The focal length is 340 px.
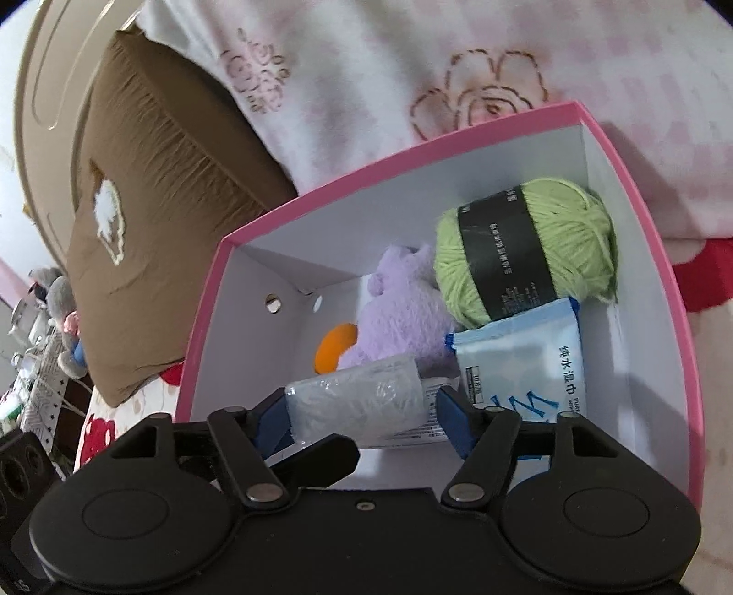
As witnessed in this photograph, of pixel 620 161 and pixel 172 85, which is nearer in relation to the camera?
pixel 620 161

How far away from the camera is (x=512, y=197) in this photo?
0.545 ft

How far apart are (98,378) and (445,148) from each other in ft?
2.232

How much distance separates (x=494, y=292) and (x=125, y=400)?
25.69 inches

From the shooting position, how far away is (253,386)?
26.6 centimetres

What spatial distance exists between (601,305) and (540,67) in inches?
5.74

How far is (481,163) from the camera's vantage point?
0.174 metres

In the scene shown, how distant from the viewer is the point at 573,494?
0.170ft

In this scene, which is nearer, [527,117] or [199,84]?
[527,117]

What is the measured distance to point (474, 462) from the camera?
0.224 ft

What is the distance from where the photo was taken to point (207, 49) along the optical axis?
0.190m

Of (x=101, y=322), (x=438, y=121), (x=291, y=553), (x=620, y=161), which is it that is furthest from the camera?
(x=101, y=322)

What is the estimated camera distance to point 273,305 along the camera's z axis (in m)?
0.300

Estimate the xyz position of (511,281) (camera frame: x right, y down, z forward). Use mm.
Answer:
(74, -19, 165)

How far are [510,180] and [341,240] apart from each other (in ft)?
0.427

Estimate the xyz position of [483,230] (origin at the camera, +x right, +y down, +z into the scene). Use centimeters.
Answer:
(6.1, -4.7, 17.0)

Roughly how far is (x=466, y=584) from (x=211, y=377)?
237 millimetres

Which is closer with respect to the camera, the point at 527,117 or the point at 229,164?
the point at 527,117

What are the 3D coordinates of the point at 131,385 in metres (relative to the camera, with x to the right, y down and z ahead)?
(-0.407, 0.115, 0.488)

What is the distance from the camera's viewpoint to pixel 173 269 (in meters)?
0.324

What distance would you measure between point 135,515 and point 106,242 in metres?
0.454

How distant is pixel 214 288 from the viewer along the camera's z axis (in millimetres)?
251

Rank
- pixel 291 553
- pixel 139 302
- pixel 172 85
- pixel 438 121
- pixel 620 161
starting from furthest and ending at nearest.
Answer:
pixel 139 302 > pixel 172 85 > pixel 438 121 > pixel 620 161 > pixel 291 553
